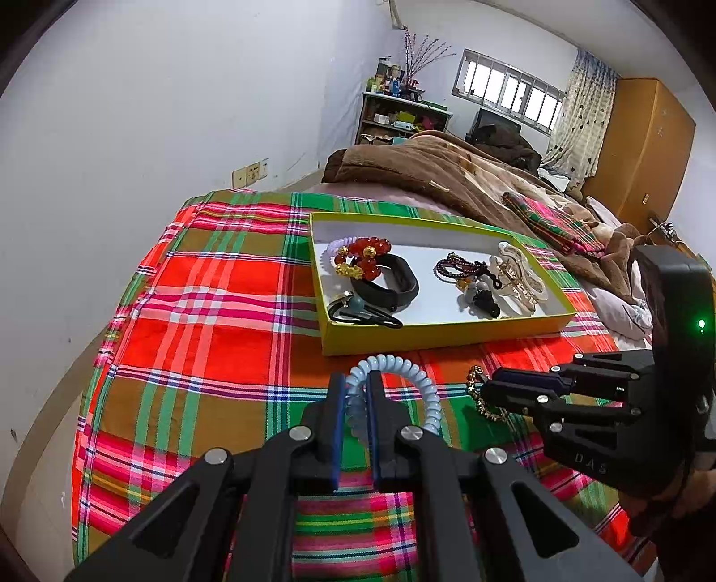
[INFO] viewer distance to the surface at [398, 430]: 81 millimetres.
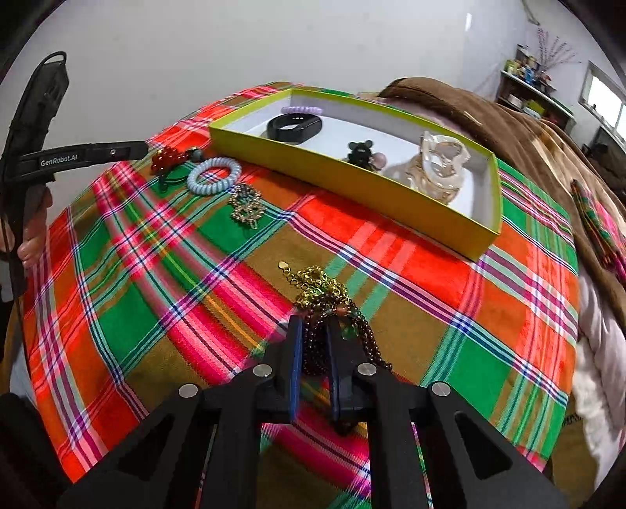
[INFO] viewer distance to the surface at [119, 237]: 166 millimetres.
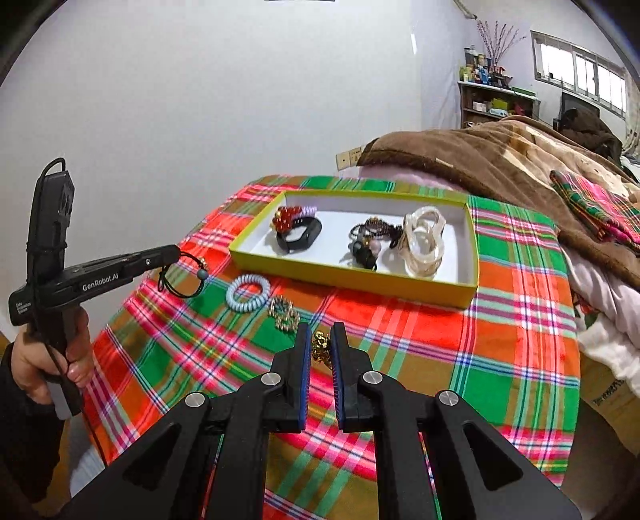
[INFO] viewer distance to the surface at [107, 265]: 132 millimetres.
